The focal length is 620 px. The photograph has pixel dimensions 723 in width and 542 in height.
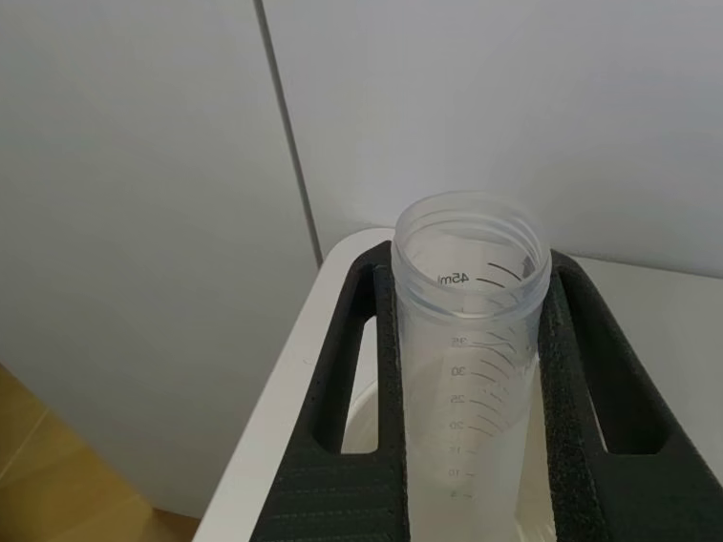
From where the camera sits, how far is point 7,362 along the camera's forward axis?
29.40 inches

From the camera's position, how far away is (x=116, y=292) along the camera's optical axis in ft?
1.726

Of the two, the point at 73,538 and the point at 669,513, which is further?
the point at 73,538

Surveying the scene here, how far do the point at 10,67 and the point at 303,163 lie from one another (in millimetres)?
169

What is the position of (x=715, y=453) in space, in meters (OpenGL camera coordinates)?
(0.149, -0.077, -0.245)

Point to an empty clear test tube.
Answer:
(464,403)

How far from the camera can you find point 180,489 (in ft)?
3.258

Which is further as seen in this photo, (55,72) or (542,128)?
(55,72)

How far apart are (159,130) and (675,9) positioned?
26.3 centimetres

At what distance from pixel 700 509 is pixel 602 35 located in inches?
8.32

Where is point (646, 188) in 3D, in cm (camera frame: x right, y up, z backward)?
(13.5, 3.9, -28.2)

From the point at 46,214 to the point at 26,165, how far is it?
51 mm

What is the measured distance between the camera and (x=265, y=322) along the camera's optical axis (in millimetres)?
479

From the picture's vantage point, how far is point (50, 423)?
1326 millimetres

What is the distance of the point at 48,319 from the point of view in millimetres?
617

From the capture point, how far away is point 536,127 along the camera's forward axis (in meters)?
0.274

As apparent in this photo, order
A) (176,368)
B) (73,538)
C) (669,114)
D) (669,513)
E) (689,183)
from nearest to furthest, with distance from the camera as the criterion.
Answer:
(669,513) → (669,114) → (689,183) → (176,368) → (73,538)

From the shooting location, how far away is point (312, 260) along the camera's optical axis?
0.396 m
